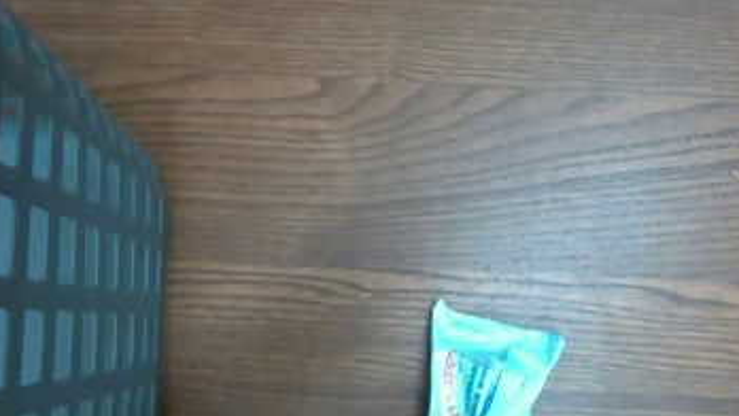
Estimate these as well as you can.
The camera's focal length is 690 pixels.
How far does the spot at column 247, row 164 sit from the basket seen at column 13, row 264? Answer: 8.4 inches
Please determine how far apart the spot at column 134, row 160 and the spot at column 531, row 111 are. Answer: 9.4 inches
What's the depth of the basket seen at column 13, row 264 in this frame? Answer: 9.9 inches
Is the spot at column 134, row 160 farther from the camera than the spot at column 480, row 177, or is it the other way around? Answer: The spot at column 480, row 177
Checking: how far is the spot at column 531, row 111 from my camera right now? Answer: 17.4 inches
